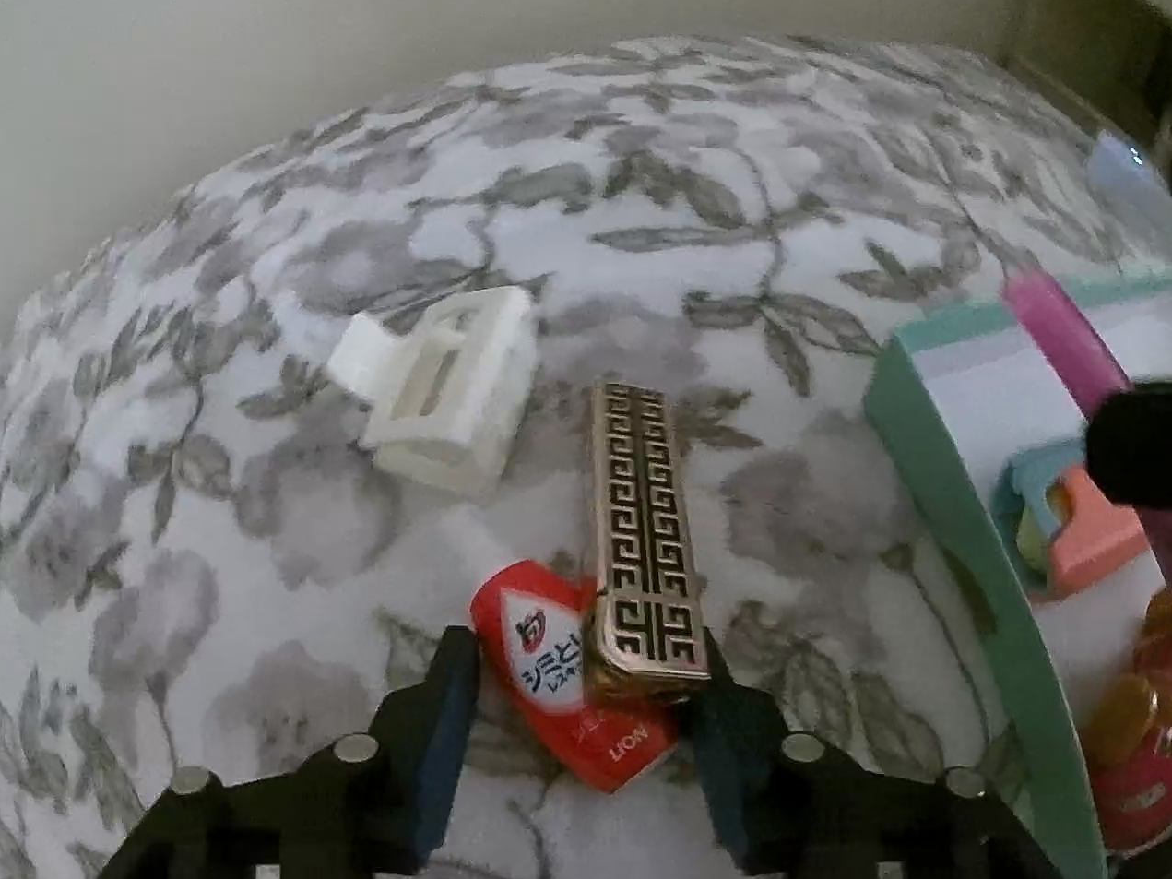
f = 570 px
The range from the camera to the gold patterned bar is 9.9 cm.
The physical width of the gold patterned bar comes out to 2.0 cm.
